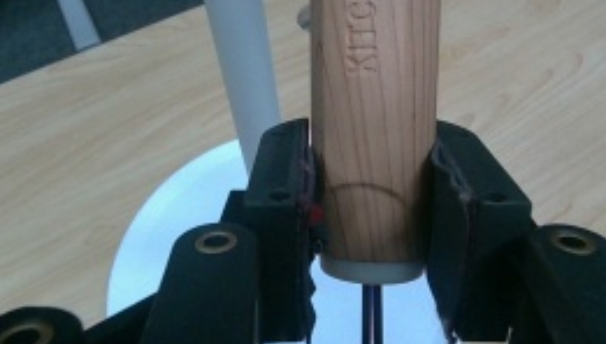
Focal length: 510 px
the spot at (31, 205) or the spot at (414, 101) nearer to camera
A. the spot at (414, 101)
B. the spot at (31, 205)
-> A. the spot at (414, 101)
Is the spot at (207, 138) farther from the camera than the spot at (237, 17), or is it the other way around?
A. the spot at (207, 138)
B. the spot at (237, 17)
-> A. the spot at (207, 138)
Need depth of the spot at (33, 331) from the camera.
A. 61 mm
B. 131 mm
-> A. 61 mm
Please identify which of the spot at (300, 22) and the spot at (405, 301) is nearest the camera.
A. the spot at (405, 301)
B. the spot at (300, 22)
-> A. the spot at (405, 301)
